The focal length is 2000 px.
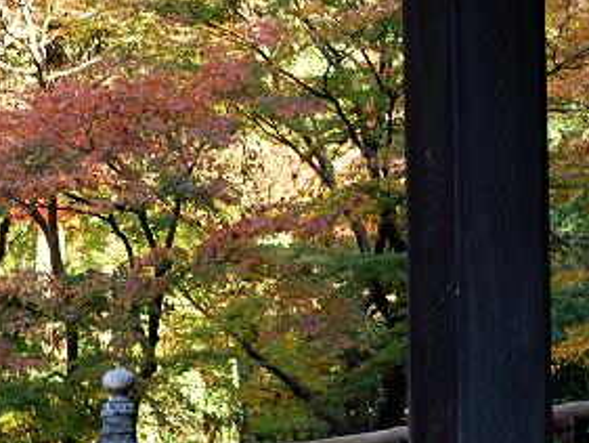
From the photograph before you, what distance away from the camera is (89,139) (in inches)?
556

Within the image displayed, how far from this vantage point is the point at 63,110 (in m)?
14.0

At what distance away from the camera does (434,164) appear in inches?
145

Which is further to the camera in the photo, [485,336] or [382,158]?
[382,158]

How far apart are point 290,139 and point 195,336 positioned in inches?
74.0

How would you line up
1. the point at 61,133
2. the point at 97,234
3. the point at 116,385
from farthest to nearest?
the point at 97,234
the point at 61,133
the point at 116,385

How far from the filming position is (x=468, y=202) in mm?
3644

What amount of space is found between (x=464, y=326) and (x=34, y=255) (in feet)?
46.7

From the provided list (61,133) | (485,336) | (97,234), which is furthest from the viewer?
(97,234)

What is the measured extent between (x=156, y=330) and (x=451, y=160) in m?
11.7

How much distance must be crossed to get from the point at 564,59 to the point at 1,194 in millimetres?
4216

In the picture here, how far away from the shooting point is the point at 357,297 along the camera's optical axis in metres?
15.1

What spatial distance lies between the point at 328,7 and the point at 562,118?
7.07 ft

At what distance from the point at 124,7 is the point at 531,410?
41.2 ft

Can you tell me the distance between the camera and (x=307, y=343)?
590 inches

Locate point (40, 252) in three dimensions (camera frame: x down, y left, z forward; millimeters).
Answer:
(291, 2360, 18580)

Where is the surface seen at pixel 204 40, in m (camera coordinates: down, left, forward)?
(-1.42, 0.71, 15.84)

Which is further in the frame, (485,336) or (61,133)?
(61,133)

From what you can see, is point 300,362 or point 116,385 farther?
point 300,362

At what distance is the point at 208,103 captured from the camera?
46.9 feet

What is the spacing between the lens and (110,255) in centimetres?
1770

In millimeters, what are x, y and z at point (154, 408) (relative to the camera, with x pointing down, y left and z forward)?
(1496, 1123, 16026)

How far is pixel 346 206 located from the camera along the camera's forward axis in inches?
567
